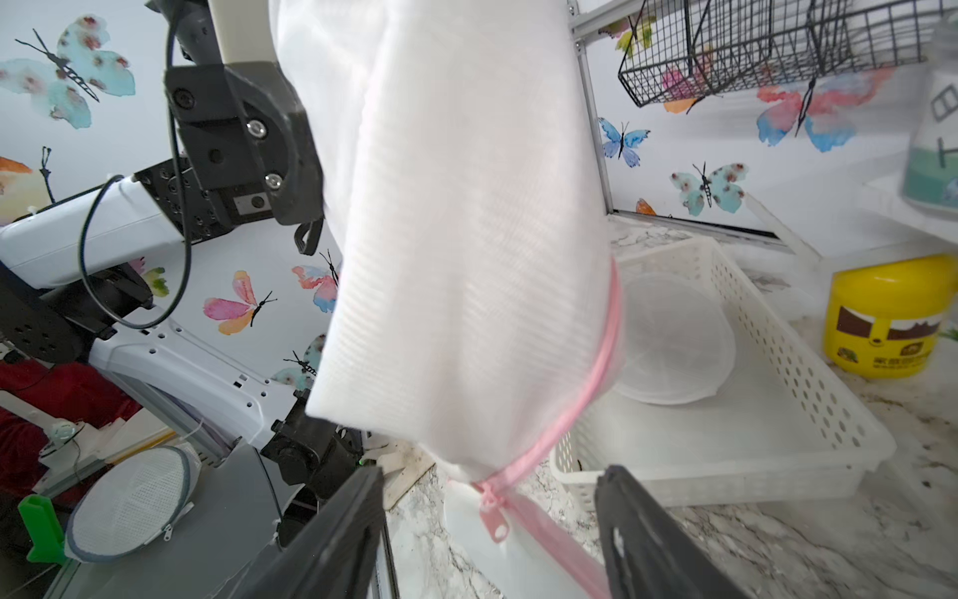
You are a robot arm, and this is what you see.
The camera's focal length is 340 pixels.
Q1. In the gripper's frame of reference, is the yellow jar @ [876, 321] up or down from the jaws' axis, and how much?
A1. Down 65 mm

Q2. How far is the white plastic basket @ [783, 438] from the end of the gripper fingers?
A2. Around 393 mm

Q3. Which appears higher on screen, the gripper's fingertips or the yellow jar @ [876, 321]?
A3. The yellow jar @ [876, 321]

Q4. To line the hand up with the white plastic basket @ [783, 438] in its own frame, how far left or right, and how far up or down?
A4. Right 300 mm, then down 179 mm

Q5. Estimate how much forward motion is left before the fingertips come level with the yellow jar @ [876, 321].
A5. Around 202 mm

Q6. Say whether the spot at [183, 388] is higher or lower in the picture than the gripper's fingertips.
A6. Higher

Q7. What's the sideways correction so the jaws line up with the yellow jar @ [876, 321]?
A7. Right 355 mm

